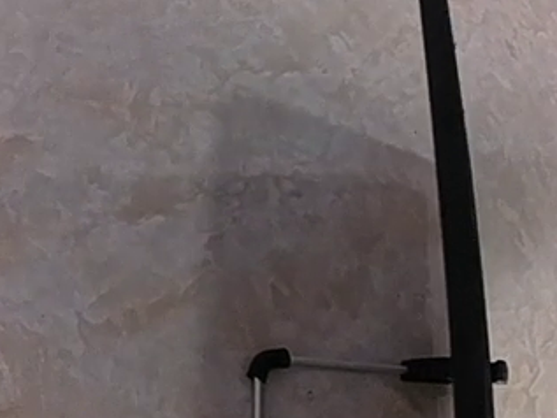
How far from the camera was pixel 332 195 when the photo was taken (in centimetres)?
39.1

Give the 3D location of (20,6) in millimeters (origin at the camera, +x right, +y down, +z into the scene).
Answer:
(-155, -118, 333)

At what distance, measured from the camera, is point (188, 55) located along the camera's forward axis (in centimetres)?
37.8

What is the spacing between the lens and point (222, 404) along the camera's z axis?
12.07 inches

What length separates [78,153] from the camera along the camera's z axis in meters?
0.32

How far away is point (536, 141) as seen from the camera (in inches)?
20.64

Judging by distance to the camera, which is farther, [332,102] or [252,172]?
[332,102]

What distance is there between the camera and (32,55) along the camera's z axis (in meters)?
0.33

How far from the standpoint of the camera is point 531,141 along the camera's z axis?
520mm

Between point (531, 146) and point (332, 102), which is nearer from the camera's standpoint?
point (332, 102)

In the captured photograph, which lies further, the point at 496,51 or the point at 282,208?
the point at 496,51

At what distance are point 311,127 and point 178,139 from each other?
94mm

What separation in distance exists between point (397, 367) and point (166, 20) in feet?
0.85

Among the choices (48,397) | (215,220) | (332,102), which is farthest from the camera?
(332,102)

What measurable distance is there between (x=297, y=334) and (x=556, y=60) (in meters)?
0.45

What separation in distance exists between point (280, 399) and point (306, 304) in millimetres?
58

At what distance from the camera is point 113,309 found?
299mm

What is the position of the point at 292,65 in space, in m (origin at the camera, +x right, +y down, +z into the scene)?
(0.009, -0.097, 0.415)

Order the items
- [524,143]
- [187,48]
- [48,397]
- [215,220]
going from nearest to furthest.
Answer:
1. [48,397]
2. [215,220]
3. [187,48]
4. [524,143]

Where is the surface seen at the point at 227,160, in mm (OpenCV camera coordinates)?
(-30, -28, 364)

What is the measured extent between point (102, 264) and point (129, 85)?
108 mm

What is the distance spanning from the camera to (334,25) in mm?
451

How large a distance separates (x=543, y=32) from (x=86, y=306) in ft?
1.80
